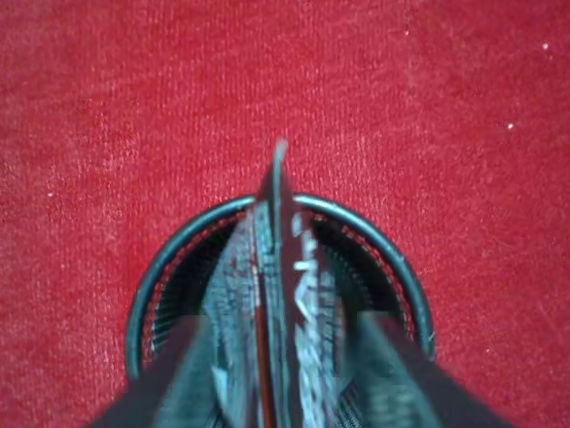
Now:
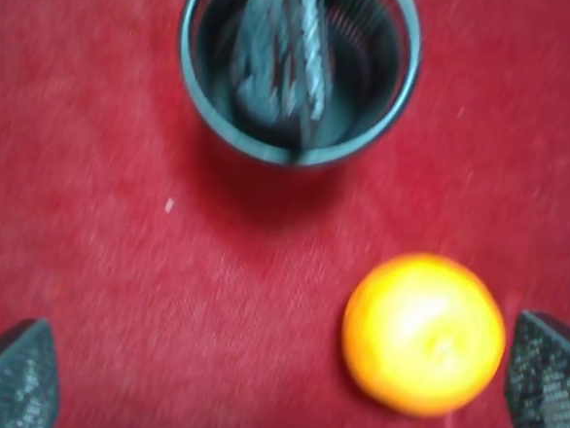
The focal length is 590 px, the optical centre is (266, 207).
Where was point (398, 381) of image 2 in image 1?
out of view
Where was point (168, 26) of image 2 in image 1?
[143, 259]
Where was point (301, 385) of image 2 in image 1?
out of view
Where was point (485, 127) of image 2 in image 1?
[522, 371]
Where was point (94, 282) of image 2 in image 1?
out of view
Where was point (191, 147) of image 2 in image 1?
hidden
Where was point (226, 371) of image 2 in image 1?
out of view
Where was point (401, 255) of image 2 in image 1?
out of view
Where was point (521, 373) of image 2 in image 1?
on the gripper
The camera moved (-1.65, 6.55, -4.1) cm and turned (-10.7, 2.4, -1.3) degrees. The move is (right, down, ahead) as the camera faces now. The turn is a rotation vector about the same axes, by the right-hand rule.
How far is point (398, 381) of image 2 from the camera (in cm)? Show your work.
In image 1: out of view, so can't triangulate
Depth by eye ≈ 26.7 cm
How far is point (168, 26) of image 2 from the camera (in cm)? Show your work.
In image 1: (143, 259)
Lens distortion: small
With the camera's turn undone = (143, 259) rotated by (10.7, -2.4, 1.3) degrees = (117, 145)
Shift in y = 145 - 26 = 119 px
Pixels from centre = 145 - 207 = -62 px
Depth = (focal length · move down - pixels from centre · move ahead) / shift = (590 · 6.55 - (-62) · (-4.1)) / 119 = (3864.5 - 254.2) / 119 = 3610.3 / 119 = 30.3 cm
